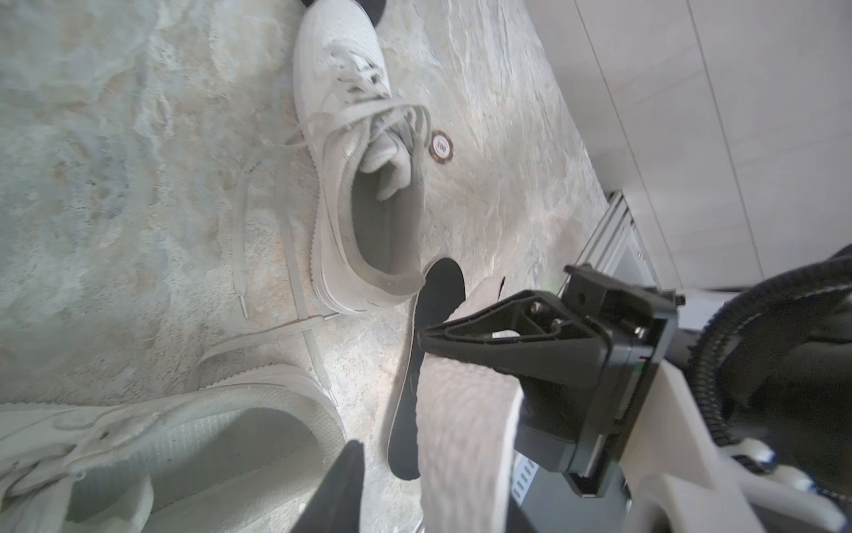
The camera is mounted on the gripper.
end effector lateral offset to the chip at (x=442, y=147) (cm):
right 3.7
fingertip approach distance the chip at (x=442, y=147) (cm):
34.8
Up/down to aim the fingers at the chip at (x=442, y=147) (camera frame):
up
